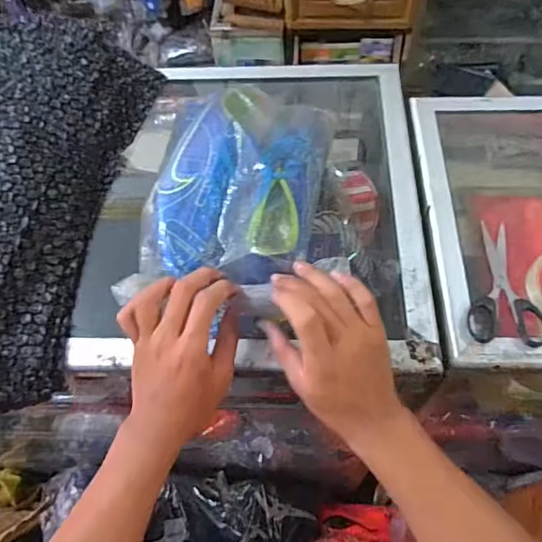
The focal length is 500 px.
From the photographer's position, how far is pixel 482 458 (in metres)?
1.355

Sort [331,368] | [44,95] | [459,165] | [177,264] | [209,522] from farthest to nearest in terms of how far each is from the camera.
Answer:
1. [459,165]
2. [209,522]
3. [44,95]
4. [177,264]
5. [331,368]

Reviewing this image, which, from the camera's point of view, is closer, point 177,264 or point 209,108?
point 177,264

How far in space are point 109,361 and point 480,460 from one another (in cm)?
121.6

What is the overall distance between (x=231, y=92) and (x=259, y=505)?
87.0cm

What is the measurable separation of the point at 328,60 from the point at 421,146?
129.7 centimetres

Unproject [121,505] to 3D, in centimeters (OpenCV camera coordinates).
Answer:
(-11.7, 18.4, 39.3)

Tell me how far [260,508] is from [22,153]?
85.8 centimetres

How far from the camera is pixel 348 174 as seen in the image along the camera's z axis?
2.358 ft

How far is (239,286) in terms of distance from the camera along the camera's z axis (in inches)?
17.81

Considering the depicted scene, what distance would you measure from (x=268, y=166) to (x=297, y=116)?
0.360 feet

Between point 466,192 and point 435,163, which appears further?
point 466,192

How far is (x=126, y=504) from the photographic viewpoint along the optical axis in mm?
395

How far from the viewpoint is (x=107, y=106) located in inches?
24.88

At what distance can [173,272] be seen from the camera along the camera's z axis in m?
0.464

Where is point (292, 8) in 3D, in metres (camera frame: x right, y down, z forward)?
(0.069, -0.832, 1.570)

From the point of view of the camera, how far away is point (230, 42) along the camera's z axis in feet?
5.567

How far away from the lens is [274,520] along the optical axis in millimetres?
1072

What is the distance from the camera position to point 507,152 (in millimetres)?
1822

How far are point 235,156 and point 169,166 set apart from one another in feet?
0.229

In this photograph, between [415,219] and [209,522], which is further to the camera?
[209,522]

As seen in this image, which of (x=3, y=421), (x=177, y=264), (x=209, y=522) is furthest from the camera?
(x=3, y=421)

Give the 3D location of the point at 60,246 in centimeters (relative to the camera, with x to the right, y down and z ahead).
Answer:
(-22.8, -2.6, 54.3)
